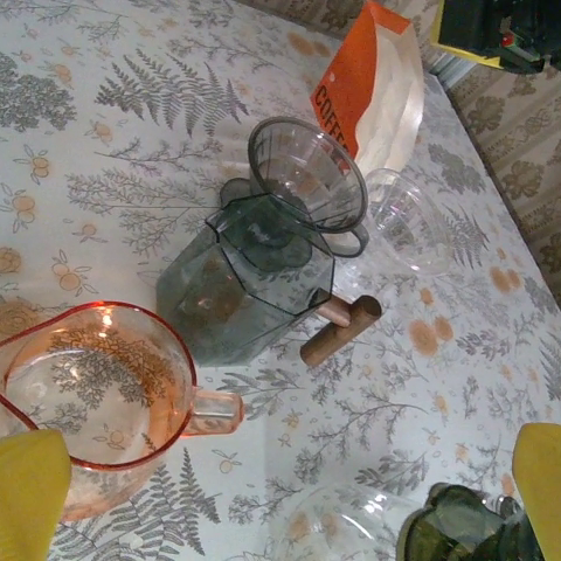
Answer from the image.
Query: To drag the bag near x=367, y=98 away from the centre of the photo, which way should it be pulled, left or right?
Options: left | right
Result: right
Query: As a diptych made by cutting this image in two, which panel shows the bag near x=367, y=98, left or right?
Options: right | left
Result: right
